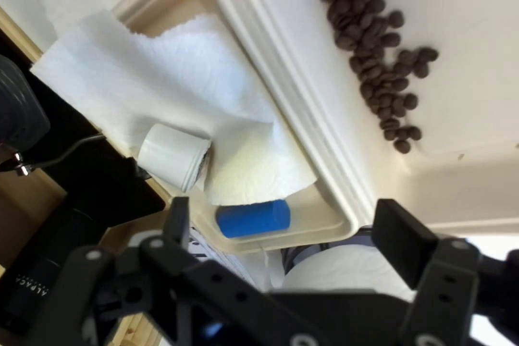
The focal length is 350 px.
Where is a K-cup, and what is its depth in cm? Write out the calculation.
Pixel: (172, 156)
Endpoints: (141, 146), (202, 168)
Size in the image = sqrt((202 - 141)^2 + (168 - 146)^2) = 65 px
Actual size ≈ 4.0 cm
Distance = focal length * actual size / size in the image = 350 * 4.0 / 65 = 21.5 cm
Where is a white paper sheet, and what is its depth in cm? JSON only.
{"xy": [192, 81], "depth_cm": 19.3}
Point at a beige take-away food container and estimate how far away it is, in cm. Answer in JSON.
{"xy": [322, 159], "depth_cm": 23.4}
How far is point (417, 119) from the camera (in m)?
0.238
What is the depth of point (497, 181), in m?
0.225
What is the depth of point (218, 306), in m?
0.081
